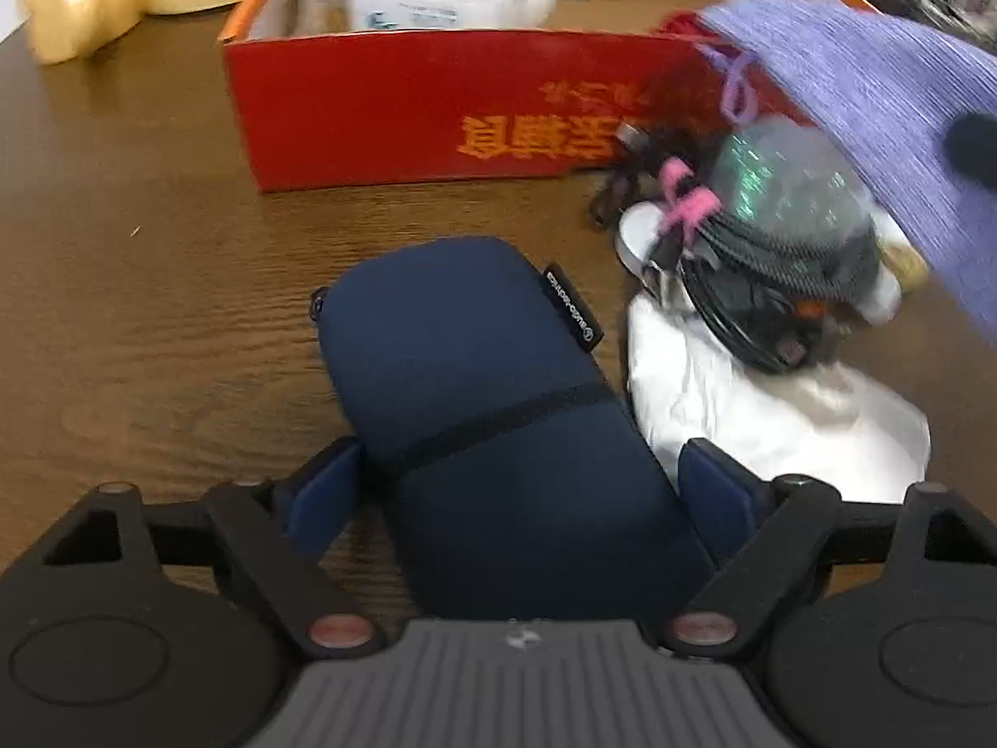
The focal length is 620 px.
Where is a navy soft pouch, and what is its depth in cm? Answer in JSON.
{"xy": [527, 497], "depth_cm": 13.1}
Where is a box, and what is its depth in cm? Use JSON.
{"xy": [388, 107], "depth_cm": 22.1}
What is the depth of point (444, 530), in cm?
12.8
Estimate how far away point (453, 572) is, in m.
0.124
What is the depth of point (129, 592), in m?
0.057
